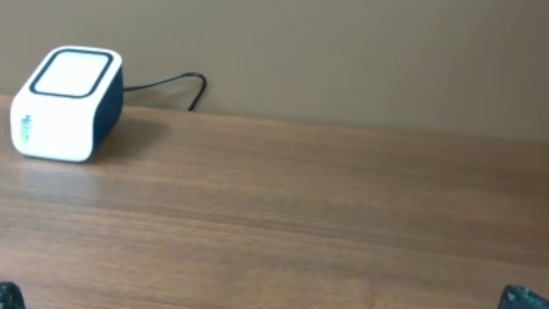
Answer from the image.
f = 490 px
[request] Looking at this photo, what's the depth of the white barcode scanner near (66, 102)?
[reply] about 49.4 centimeters
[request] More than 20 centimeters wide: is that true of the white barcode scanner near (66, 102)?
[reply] no
